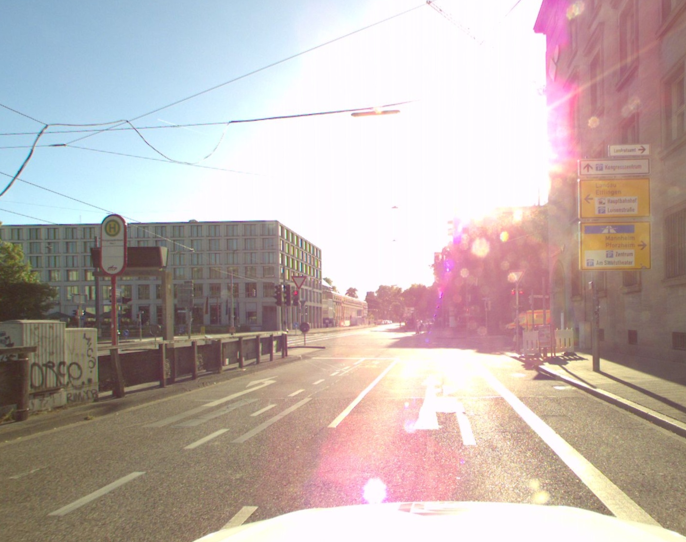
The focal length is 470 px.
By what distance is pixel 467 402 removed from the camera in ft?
27.8

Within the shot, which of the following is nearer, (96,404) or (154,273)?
(96,404)

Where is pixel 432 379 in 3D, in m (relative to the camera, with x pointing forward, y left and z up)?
(12.12, -2.44, -2.87)

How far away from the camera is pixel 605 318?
18.4 metres

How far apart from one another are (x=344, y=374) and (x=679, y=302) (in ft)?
33.8

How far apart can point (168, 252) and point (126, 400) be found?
4221 millimetres

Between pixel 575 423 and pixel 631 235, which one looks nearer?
pixel 575 423

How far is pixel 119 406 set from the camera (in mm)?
9029

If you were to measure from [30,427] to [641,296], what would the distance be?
16845 millimetres

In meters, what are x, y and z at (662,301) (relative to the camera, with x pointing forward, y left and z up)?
(13.51, -10.33, -0.91)

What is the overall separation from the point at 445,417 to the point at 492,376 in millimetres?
5994

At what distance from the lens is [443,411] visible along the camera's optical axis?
7.64m

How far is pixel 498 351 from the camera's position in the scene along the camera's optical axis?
2359cm

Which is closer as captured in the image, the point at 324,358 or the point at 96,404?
the point at 96,404

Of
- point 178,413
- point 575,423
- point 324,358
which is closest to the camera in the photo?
point 575,423

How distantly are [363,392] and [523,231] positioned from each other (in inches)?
2000

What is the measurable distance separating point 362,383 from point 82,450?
6711mm

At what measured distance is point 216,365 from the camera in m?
13.9

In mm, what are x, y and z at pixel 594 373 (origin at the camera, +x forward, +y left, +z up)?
(11536, -6857, -2724)

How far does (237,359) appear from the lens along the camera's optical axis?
50.3 ft

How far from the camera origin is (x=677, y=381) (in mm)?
8989

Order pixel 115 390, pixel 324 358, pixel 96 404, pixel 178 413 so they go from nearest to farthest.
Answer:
pixel 178 413
pixel 96 404
pixel 115 390
pixel 324 358

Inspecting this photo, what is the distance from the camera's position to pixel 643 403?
278 inches
